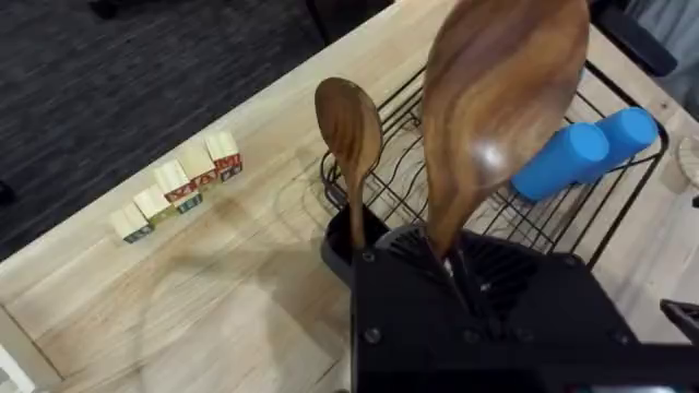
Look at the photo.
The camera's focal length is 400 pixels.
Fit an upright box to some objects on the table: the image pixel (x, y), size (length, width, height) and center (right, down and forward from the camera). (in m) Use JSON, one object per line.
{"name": "small wooden toy block", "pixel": [170, 177], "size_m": [0.035, 0.032, 0.059], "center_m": [-0.191, -0.010, 0.442]}
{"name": "small wooden toy block", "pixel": [128, 222], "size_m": [0.034, 0.030, 0.029], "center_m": [-0.237, 0.031, 0.433]}
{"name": "small wooden toy block", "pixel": [196, 162], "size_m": [0.039, 0.030, 0.059], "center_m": [-0.171, -0.028, 0.453]}
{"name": "small wooden toy block", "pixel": [152, 202], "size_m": [0.035, 0.030, 0.030], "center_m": [-0.216, 0.012, 0.444]}
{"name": "small wooden toy block", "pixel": [223, 150], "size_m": [0.037, 0.030, 0.059], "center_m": [-0.146, -0.044, 0.464]}
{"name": "small wooden toy block", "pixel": [182, 205], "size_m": [0.030, 0.011, 0.027], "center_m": [-0.183, 0.008, 0.454]}

